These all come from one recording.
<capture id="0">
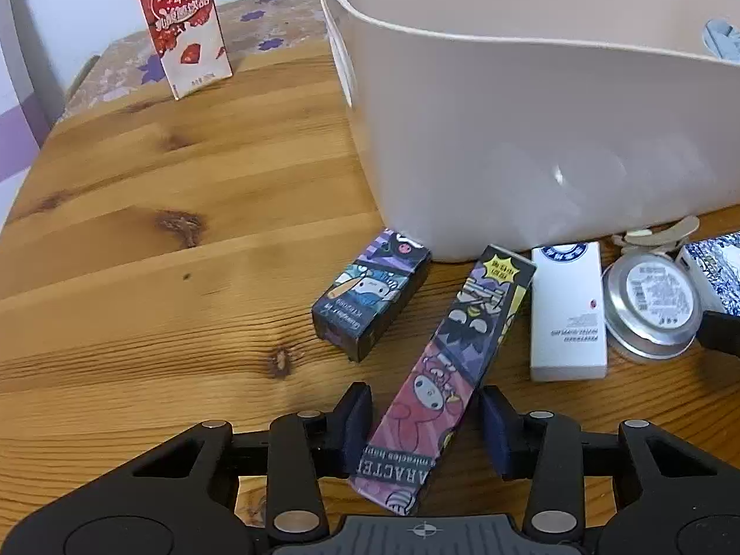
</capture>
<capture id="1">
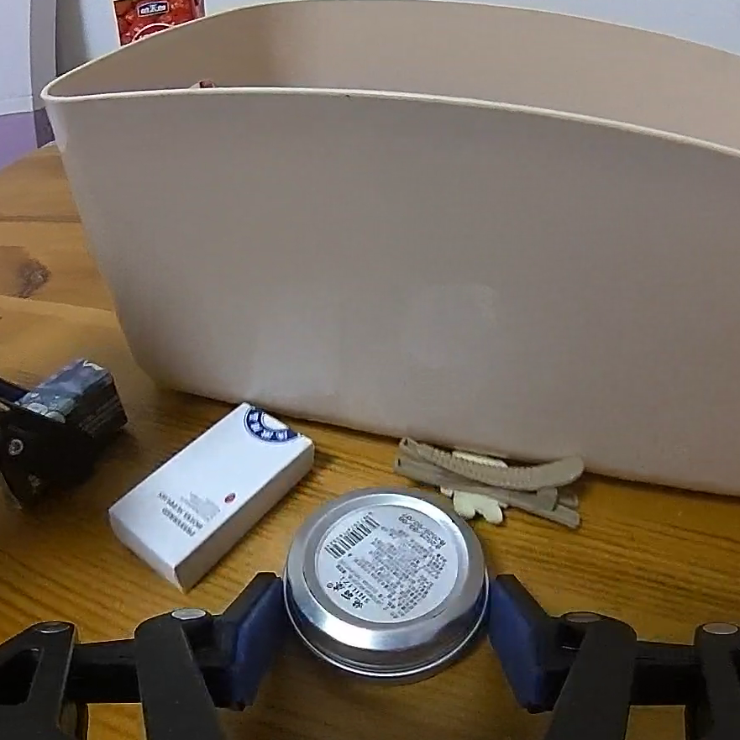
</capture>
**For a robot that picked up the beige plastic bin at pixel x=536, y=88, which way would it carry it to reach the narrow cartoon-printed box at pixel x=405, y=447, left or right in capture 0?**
Left.

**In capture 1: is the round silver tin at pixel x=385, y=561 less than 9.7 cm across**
Yes.

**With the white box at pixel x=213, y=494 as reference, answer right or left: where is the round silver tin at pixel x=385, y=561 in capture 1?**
Right.

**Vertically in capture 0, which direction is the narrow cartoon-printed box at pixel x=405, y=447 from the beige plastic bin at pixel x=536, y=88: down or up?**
Down.

